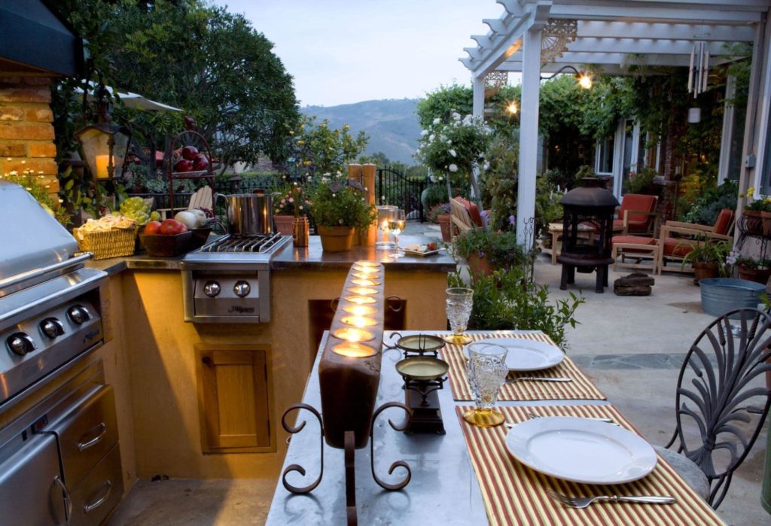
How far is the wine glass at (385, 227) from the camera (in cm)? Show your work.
Edge pixels: (387, 205), (383, 248)
Physical size ~ 22.5 cm
Apparent size = sqrt((387 - 383)**2 + (248 - 205)**2) = 43 px
Focal length ~ 570 px
Distance from the camera = focal length * physical size / apparent size = 570 * 22.5 / 43 = 298.3 cm
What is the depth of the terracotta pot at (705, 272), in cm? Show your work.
Edge pixels: (694, 273), (718, 273)
Physical size ~ 29.9 cm
Apparent size = 718 - 694 = 24 px
Distance from the camera = focal length * physical size / apparent size = 570 * 29.9 / 24 = 710.1 cm
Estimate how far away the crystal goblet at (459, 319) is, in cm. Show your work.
Edge pixels: (459, 287), (459, 345)
Physical size ~ 20.0 cm
Apparent size = 345 - 287 = 58 px
Distance from the camera = focal length * physical size / apparent size = 570 * 20.0 / 58 = 196.6 cm
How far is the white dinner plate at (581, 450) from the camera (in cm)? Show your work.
Edge pixels: (504, 443), (657, 458)
Physical size ~ 34.5 cm
Apparent size = sqrt((657 - 504)**2 + (458 - 443)**2) = 154 px
Distance from the camera = focal length * physical size / apparent size = 570 * 34.5 / 154 = 127.7 cm
